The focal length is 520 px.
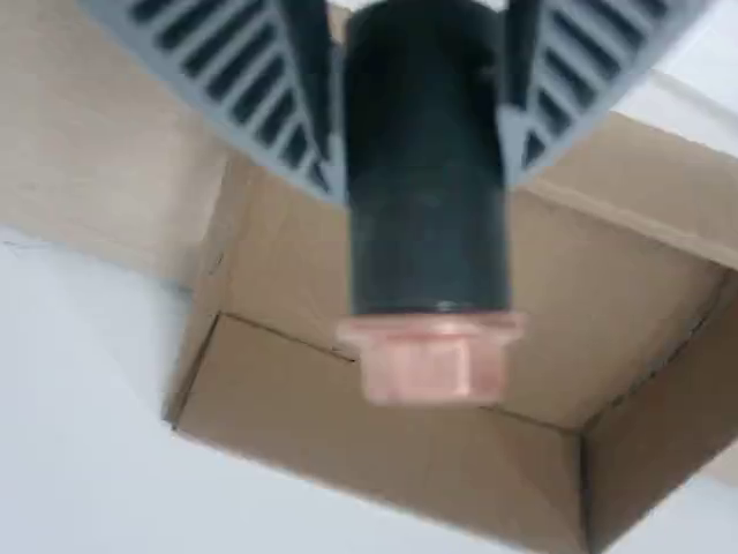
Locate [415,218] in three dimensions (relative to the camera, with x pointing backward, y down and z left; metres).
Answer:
(-0.109, -0.010, -0.011)

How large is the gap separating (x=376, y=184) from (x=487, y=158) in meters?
0.025

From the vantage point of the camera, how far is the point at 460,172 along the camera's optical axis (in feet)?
0.359

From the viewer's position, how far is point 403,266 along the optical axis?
10.9 centimetres

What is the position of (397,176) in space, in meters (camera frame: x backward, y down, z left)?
(-0.110, -0.019, -0.007)

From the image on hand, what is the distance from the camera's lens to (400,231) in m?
0.110

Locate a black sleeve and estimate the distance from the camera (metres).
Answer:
(427, 208), 0.108 metres

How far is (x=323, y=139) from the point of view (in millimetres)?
111

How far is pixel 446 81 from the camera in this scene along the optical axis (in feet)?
0.360

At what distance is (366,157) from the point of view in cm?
11.4

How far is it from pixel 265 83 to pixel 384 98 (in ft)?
0.086

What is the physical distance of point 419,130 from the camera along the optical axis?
0.356ft

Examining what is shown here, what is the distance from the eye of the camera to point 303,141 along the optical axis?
4.36 inches

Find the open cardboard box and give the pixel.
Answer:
(288, 242)
